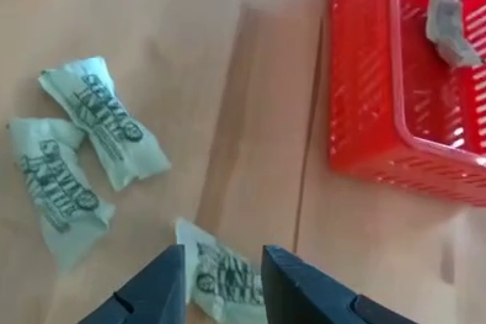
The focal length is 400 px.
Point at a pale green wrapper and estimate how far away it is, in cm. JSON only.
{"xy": [80, 85], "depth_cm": 15.0}
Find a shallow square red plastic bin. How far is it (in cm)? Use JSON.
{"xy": [469, 134], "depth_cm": 21.3}
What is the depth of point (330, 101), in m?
0.192
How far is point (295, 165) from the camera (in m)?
0.180
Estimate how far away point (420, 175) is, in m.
0.161
